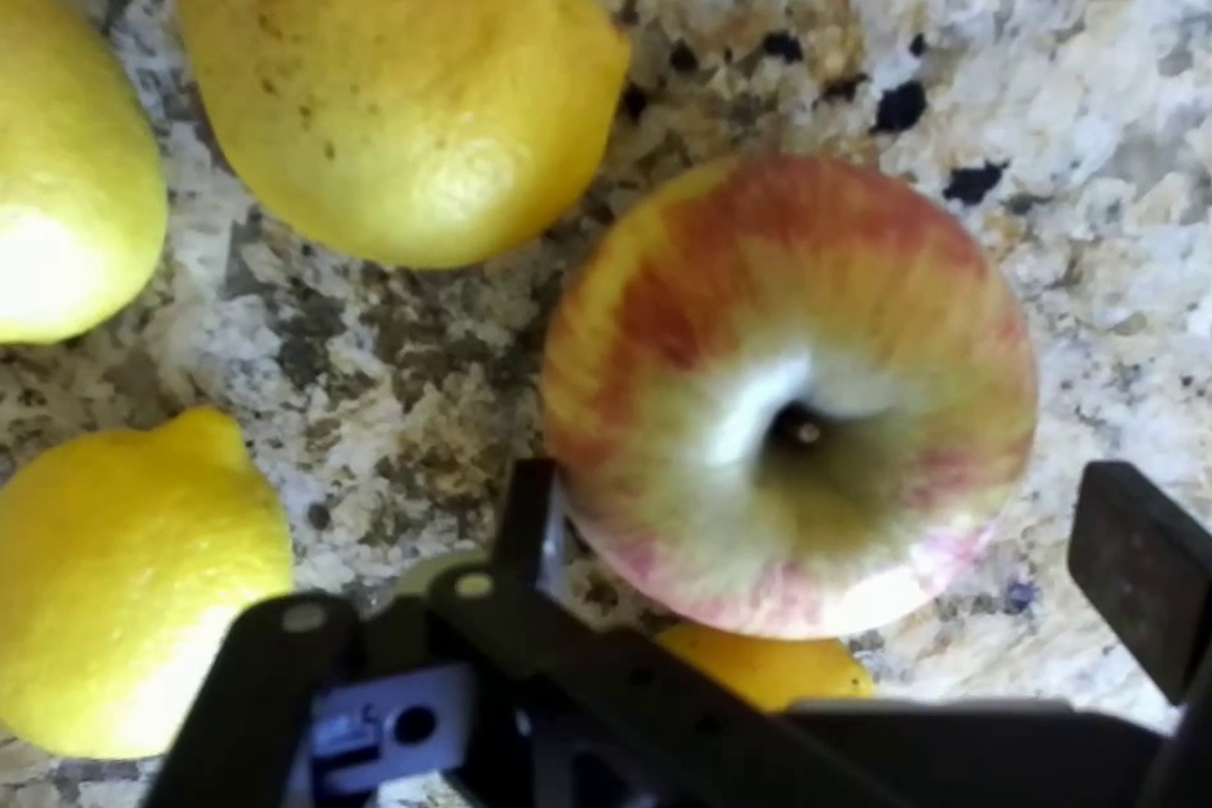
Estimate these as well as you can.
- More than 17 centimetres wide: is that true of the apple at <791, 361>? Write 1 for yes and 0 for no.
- 0
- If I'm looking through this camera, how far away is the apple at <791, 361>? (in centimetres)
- About 13.5 centimetres.
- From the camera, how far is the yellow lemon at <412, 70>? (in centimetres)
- It's 13.0 centimetres away.
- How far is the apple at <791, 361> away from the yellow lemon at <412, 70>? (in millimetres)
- About 66 millimetres apart.
